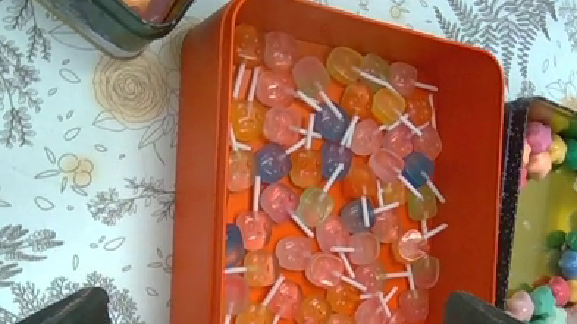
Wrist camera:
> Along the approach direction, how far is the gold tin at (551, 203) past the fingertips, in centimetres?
23.1 centimetres.
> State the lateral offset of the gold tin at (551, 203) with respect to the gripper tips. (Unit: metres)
0.216 metres right.
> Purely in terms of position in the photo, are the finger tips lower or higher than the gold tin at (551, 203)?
Lower.
